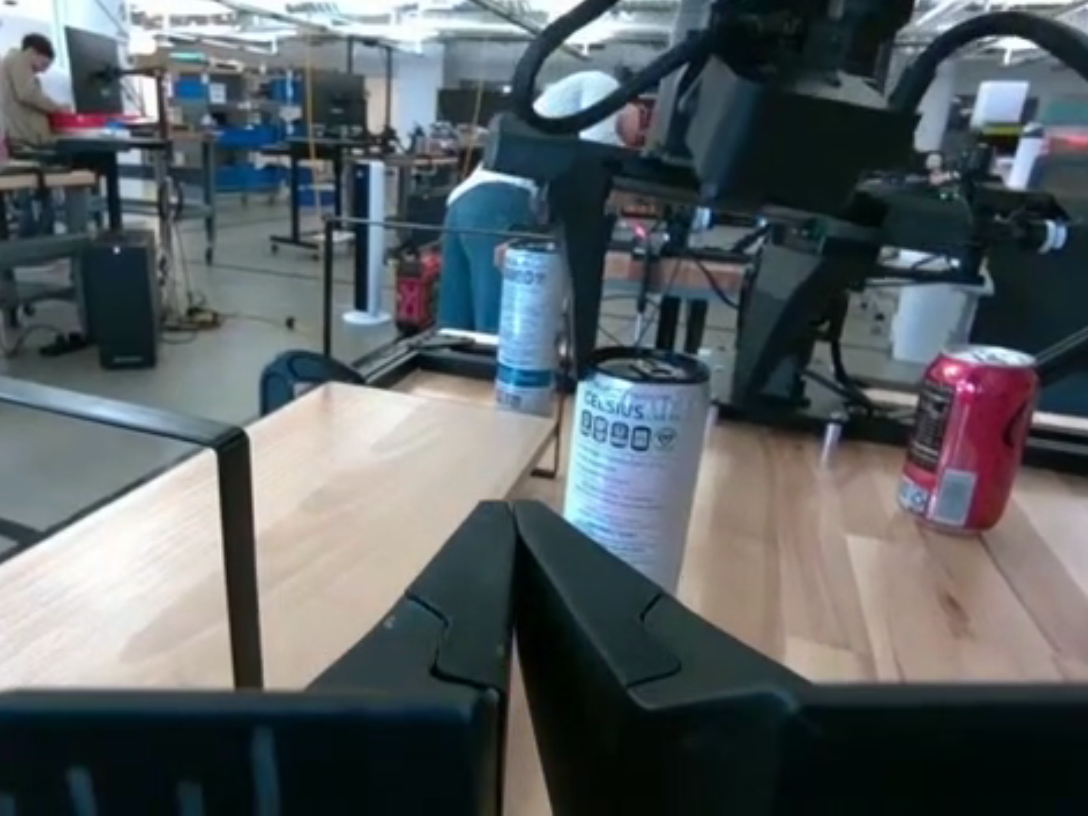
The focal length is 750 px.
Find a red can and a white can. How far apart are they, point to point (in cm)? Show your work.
Red can: pixel (978, 389), depth ≈ 48.3 cm
White can: pixel (530, 317), depth ≈ 66.9 cm
Difference across the image ≈ 28.0 cm
Depth difference = 66.9 − 48.3 = 18.6 cm
Straight-line distance = √(difference across the image² + depth difference²) = √(28.0² + 18.6²) = 33.6 cm
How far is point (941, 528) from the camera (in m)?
0.529
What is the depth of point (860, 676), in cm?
37.6
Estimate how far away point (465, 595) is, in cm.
7.5
